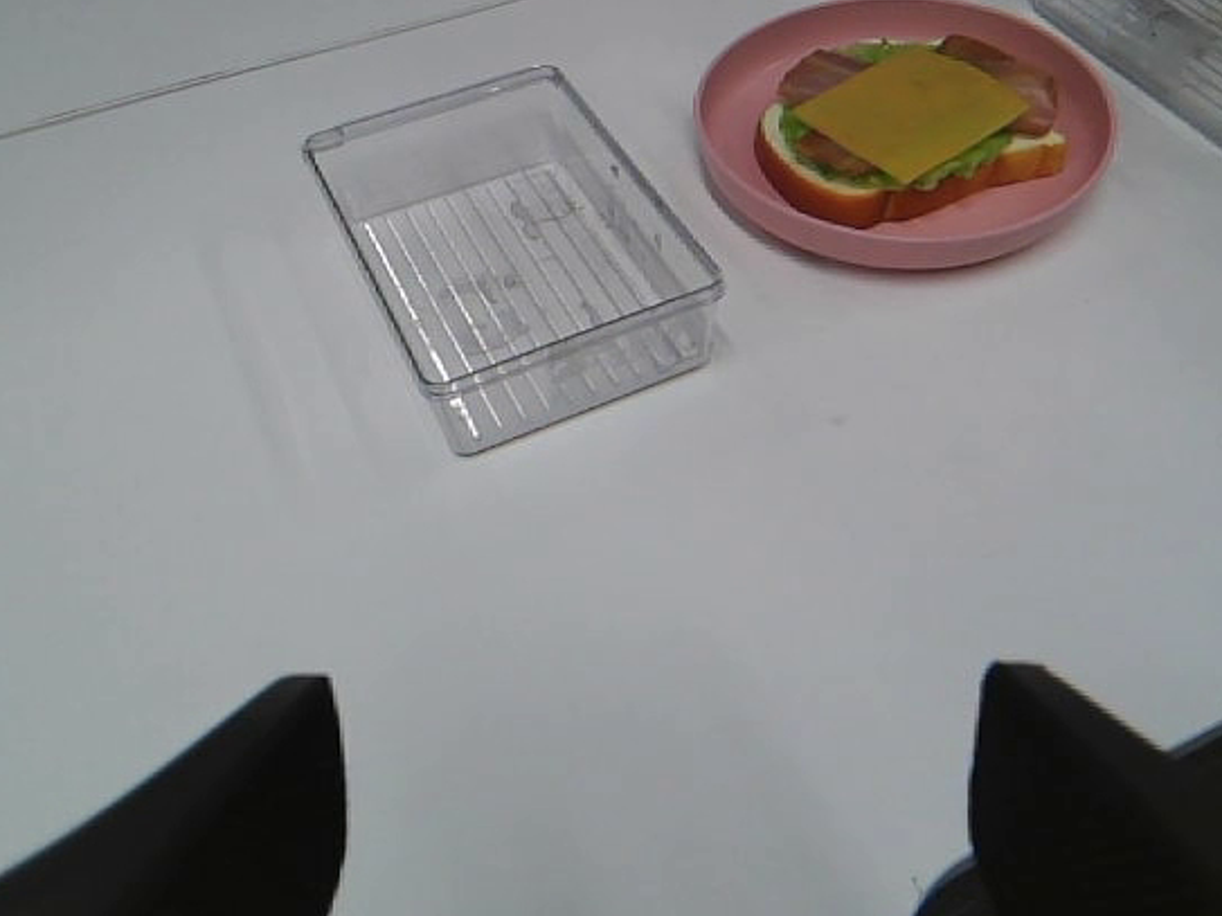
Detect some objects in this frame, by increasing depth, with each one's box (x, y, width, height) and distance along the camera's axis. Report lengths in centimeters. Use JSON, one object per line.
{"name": "bread slice", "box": [754, 104, 313, 123], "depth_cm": 54.1}
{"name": "sandwich", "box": [754, 36, 313, 191], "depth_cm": 54.6}
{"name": "bacon slice", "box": [792, 131, 86, 45], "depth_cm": 54.8}
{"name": "yellow cheese slice", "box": [792, 45, 234, 137], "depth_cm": 55.6}
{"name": "green lettuce", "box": [779, 41, 234, 150], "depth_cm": 56.2}
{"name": "bacon slice", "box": [936, 34, 122, 101], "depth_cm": 57.0}
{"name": "bacon slice", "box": [776, 50, 93, 56], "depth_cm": 58.1}

